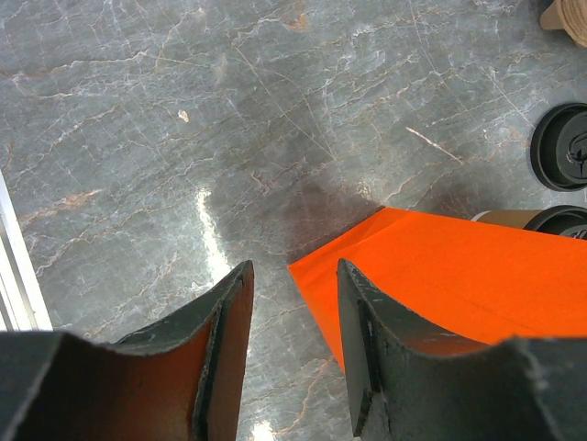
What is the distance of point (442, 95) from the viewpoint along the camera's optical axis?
33.8 centimetres

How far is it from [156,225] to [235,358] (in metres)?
0.24

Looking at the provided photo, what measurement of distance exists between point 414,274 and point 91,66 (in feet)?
0.95

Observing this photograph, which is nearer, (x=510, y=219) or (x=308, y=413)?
(x=510, y=219)

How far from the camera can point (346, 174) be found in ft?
1.09

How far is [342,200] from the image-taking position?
33.7cm

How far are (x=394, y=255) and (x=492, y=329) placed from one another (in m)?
0.10

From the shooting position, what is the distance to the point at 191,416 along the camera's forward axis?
2.58 inches

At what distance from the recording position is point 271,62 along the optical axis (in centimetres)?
30.8

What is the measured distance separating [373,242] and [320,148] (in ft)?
0.34

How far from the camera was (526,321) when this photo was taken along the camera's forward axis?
13.6 centimetres

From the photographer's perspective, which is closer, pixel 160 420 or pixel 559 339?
pixel 559 339

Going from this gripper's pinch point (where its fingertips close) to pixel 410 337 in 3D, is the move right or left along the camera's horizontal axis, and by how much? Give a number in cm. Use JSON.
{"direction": "right", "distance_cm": 2.4}

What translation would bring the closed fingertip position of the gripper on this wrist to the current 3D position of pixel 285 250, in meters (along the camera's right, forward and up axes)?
(-0.010, 0.185, -0.008)

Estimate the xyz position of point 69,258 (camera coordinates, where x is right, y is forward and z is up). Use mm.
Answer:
(-195, 303, -31)

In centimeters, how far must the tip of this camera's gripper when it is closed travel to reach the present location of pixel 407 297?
7.3

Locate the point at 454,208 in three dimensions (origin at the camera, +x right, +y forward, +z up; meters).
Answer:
(0.155, 0.358, 0.014)

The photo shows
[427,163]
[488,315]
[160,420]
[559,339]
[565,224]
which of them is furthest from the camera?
[427,163]

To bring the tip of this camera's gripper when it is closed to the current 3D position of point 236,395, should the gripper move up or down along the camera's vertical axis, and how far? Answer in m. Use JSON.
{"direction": "down", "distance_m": 0.033}

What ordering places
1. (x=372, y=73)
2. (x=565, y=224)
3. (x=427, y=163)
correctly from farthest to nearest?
(x=427, y=163)
(x=372, y=73)
(x=565, y=224)

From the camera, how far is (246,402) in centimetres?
35.0

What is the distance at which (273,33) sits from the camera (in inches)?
11.98

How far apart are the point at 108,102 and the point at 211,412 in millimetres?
289

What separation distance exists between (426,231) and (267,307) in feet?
0.55

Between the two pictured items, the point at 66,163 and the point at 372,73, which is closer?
the point at 66,163

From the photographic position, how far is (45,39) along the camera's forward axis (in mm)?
277

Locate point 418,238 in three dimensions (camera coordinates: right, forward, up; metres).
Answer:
(0.081, 0.242, -0.011)
